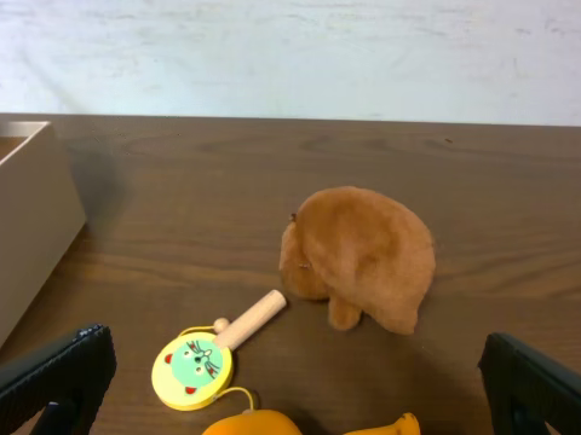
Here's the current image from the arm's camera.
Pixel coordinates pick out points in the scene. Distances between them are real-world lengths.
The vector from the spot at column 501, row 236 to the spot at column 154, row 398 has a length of 319 mm.
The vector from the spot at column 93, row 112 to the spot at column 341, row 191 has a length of 499 mm.
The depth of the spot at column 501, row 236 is 362 mm.
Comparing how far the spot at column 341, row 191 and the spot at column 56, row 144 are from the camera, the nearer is the spot at column 341, row 191.
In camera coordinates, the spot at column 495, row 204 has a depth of 403 mm.
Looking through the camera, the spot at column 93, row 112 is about 606 mm away.
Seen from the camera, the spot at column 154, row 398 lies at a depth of 238 mm.
